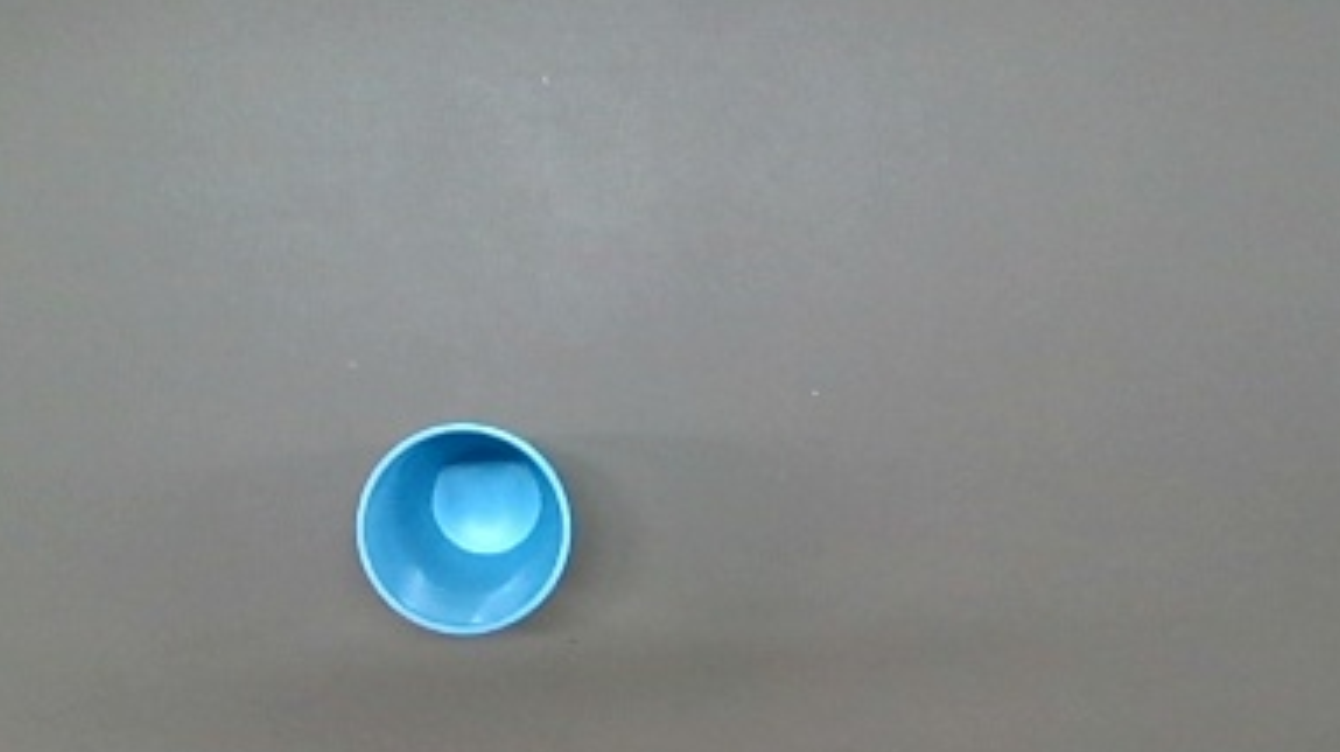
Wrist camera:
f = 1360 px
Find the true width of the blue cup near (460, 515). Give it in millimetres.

around 87 millimetres

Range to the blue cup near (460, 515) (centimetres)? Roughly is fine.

around 58 centimetres

